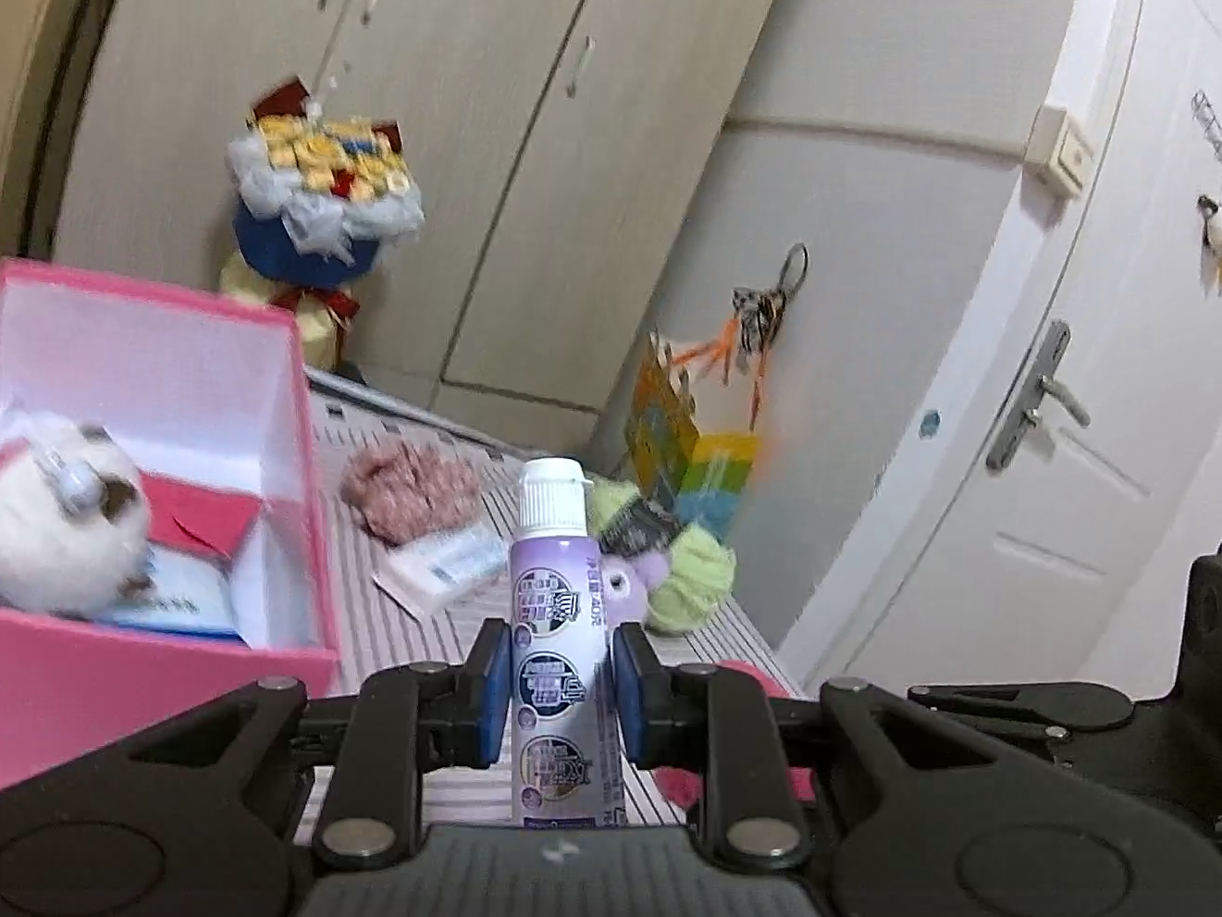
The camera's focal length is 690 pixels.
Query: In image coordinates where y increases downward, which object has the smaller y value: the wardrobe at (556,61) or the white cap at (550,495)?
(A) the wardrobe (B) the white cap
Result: (A)
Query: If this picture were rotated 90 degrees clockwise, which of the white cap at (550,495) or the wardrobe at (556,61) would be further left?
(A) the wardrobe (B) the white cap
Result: (B)
